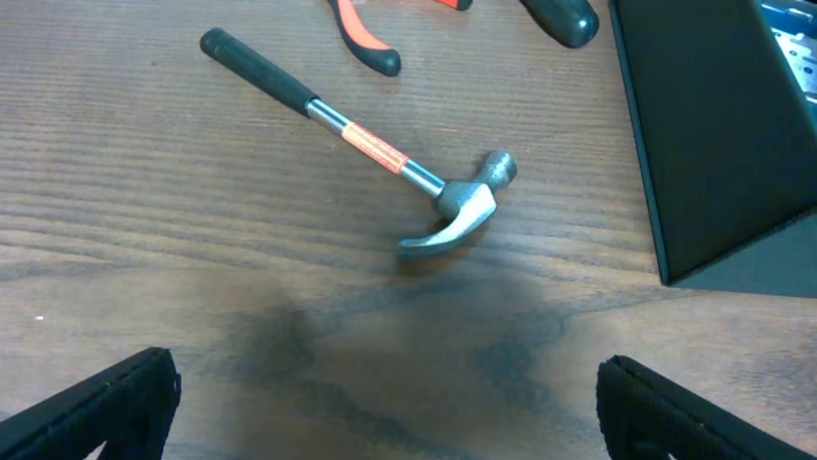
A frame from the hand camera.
How far are the tips of the gripper jaws from the handle @ (223, 47)? Tell me briefly.
=> The distance from the fingertips to the handle @ (223, 47) is 20.8 centimeters.
How far are the tips of the gripper jaws from the screwdriver? Tell me briefly.
=> The distance from the fingertips to the screwdriver is 23.5 centimeters.
How far are the tips of the gripper jaws from the hammer? Tell me briefly.
=> The distance from the fingertips to the hammer is 10.2 centimeters.
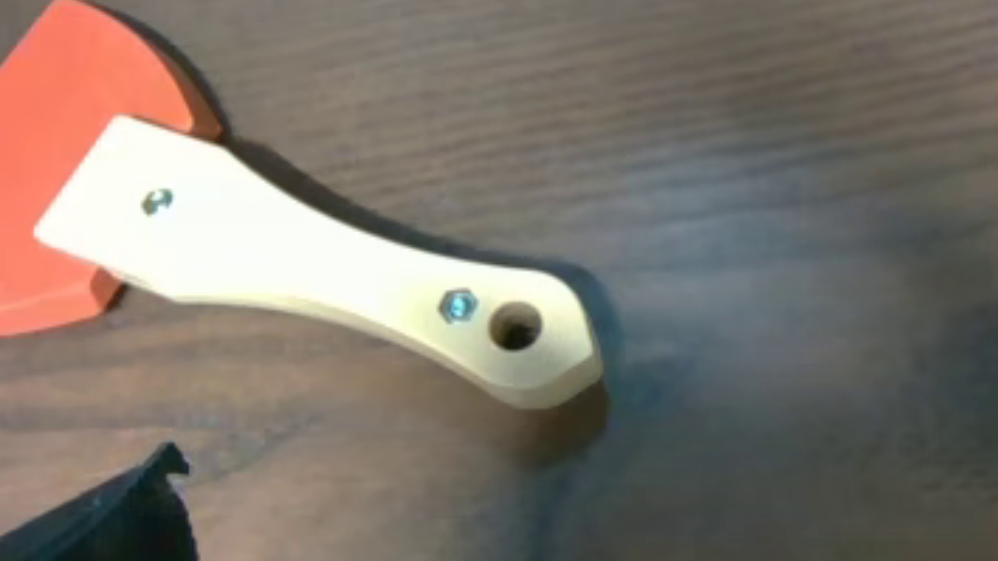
How far are the tips of the gripper jaws from the handle @ (164, 212)? Tell me briefly.
=> The distance from the fingertips to the handle @ (164, 212) is 15.1 centimeters.
